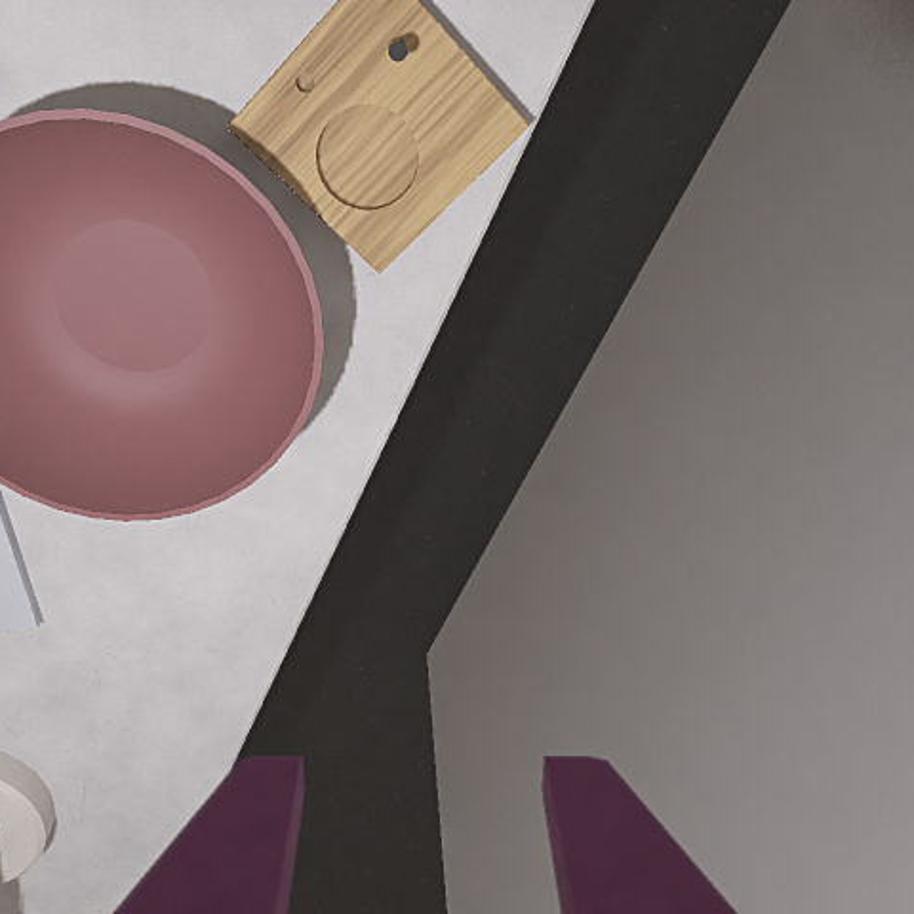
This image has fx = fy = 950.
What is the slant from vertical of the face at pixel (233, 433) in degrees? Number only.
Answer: 37
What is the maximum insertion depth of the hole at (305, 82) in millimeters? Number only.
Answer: 4
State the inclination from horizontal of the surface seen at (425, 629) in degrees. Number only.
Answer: 1
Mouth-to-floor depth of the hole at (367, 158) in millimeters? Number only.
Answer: 5
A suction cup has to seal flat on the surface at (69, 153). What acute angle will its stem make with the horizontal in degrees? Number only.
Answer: 41
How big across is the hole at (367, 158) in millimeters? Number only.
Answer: 38
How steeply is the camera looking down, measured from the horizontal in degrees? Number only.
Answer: 62
